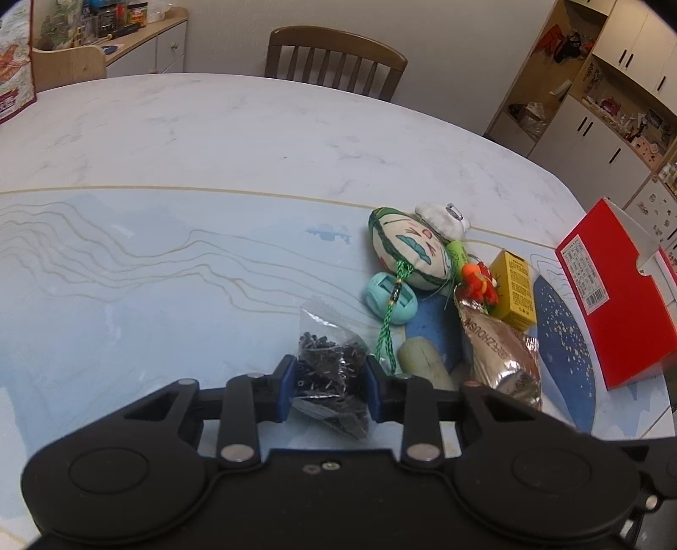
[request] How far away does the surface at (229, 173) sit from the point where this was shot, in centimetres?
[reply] 27
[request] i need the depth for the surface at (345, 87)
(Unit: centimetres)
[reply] 94
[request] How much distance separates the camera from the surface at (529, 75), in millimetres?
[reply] 2007
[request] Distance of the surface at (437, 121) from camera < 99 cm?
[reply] yep
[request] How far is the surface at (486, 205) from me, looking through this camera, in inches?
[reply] 14
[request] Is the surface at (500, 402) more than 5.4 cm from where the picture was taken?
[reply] yep
